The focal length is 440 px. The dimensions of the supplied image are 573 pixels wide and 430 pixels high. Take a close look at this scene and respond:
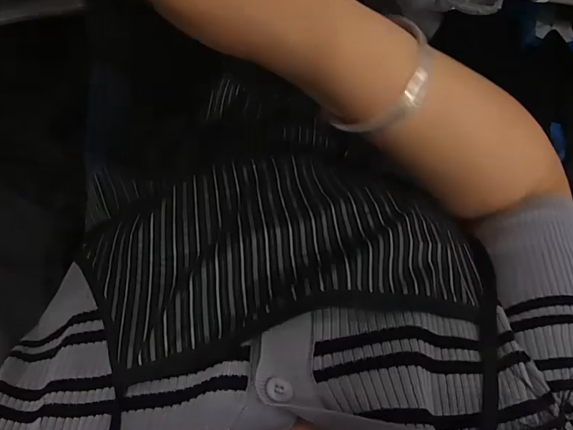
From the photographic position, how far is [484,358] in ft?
0.621

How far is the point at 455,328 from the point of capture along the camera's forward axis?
0.664 feet

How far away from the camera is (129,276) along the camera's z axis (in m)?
0.222

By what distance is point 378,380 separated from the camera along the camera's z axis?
0.591ft
